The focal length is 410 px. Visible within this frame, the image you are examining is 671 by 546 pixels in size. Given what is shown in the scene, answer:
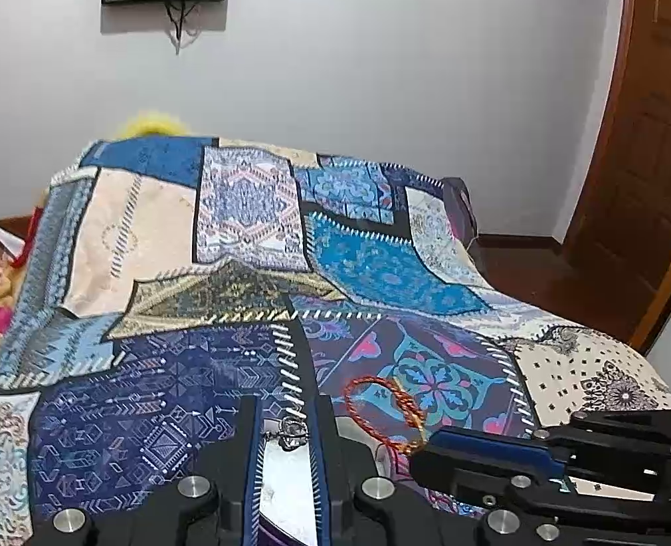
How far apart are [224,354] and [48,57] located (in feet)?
4.41

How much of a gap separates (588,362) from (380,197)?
501mm

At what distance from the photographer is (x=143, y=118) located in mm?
1213

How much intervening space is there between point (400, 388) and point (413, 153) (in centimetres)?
148.0

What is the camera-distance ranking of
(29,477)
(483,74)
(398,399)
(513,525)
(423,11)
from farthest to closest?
(483,74), (423,11), (398,399), (29,477), (513,525)

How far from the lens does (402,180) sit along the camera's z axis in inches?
32.48

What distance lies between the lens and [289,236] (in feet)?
2.04

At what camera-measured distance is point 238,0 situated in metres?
1.10

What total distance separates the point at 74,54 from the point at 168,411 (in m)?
1.34

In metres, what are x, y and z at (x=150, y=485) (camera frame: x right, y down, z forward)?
(-0.105, 0.122, 0.194)

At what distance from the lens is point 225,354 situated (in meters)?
0.29

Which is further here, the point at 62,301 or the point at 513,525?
the point at 62,301

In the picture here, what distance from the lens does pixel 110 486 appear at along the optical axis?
193 mm

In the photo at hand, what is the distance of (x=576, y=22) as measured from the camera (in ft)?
4.83

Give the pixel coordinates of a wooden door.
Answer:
(666, 131)

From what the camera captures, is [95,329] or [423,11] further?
[423,11]

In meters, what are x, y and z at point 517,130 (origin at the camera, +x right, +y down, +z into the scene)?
(0.868, -0.680, 1.713)

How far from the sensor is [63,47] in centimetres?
97.1
